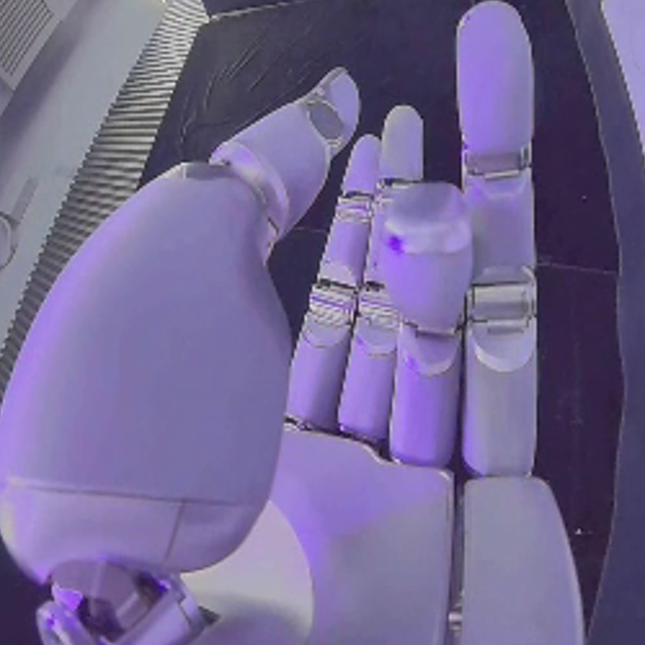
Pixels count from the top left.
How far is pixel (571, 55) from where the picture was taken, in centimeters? 77.3
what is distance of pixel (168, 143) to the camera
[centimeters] 109.1
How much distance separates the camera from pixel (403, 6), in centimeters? 98.3
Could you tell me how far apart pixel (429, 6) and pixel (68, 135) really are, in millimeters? 1778
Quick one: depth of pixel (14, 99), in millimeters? 1243
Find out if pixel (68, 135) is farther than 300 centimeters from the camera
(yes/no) No.
